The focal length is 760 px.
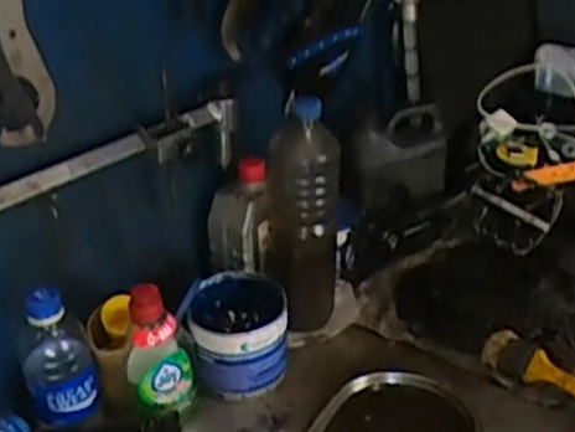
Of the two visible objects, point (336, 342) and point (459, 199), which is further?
point (459, 199)

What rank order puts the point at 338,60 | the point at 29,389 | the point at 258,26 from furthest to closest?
the point at 338,60
the point at 258,26
the point at 29,389

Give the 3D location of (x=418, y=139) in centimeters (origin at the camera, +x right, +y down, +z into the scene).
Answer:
(15.8, -9.2, 91.6)

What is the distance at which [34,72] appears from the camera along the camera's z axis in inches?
25.45

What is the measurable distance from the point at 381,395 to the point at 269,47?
0.378 metres

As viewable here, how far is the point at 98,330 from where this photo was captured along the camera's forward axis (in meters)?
0.742

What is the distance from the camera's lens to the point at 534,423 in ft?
2.394

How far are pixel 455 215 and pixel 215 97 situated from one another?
37.1cm

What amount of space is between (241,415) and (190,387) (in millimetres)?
66

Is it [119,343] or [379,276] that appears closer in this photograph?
[119,343]

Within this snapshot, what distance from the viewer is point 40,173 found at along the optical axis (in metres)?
0.655

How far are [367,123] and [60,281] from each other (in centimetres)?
39.4

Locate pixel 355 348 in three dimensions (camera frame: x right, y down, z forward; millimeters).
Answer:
(74, 144, 832)

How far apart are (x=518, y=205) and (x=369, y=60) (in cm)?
26.9

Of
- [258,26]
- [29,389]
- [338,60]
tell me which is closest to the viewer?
[29,389]

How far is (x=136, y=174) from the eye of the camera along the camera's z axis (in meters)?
0.750

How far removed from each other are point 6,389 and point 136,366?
120 mm

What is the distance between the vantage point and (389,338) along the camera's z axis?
84.6cm

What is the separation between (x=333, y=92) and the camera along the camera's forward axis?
90.2 cm

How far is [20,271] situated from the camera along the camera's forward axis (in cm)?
69.7

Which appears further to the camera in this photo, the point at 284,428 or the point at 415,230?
the point at 415,230

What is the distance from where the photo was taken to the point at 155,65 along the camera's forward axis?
0.716m

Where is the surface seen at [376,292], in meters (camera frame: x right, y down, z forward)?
(0.106, 0.091, 0.910)
